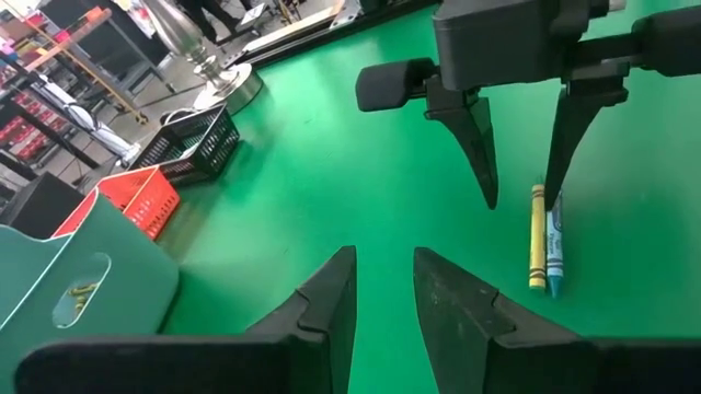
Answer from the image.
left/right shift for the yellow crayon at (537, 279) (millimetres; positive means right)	95
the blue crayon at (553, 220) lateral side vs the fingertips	right
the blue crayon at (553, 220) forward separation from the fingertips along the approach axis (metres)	0.107
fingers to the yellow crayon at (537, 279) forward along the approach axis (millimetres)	79
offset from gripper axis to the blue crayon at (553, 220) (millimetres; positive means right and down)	(115, 32)
